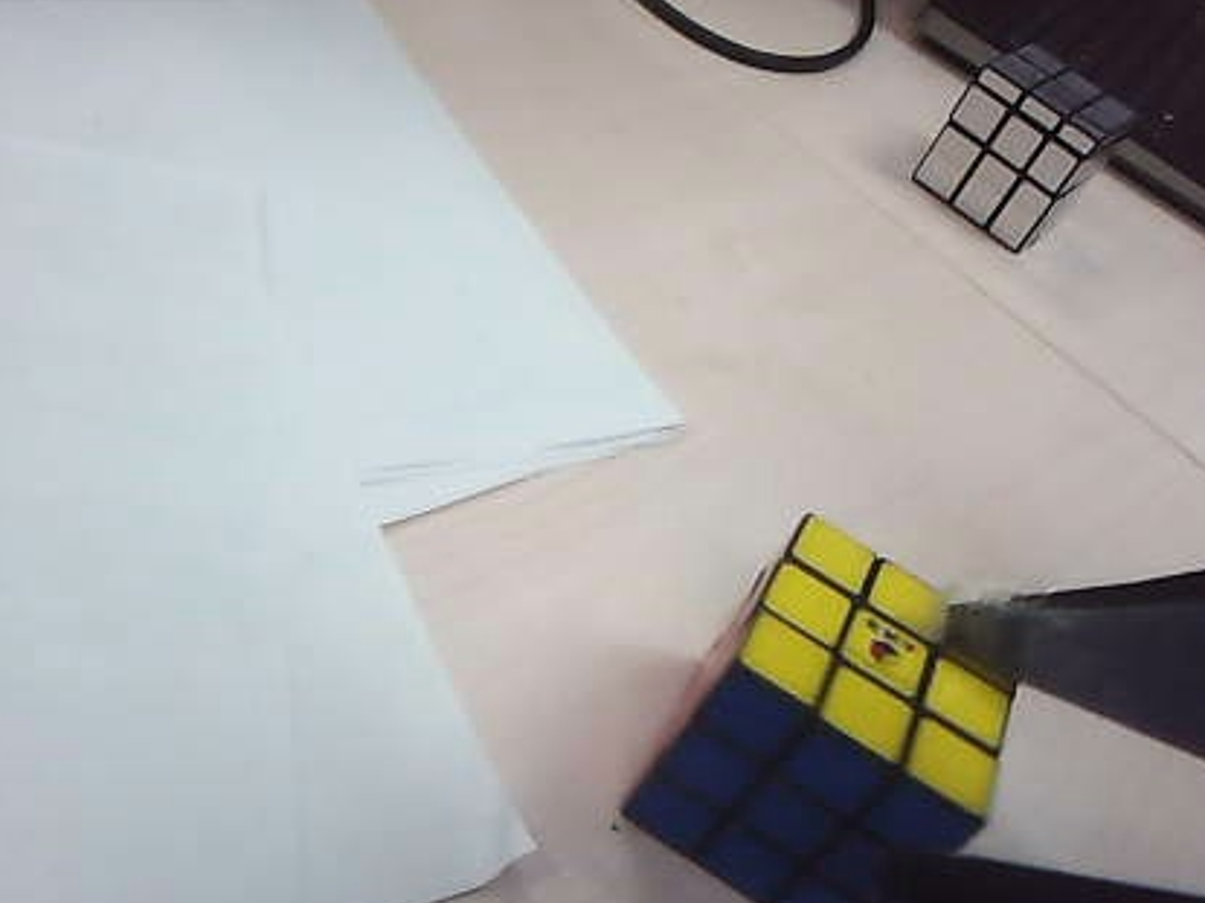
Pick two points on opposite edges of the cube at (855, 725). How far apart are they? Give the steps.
Physical size ≈ 7.7 cm
Edges: (747, 893), (939, 595)
Size in pixels = √((939 - 747)² + (893 - 595)²) = 354 px
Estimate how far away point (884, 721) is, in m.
0.257
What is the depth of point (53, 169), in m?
0.369
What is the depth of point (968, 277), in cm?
53.6
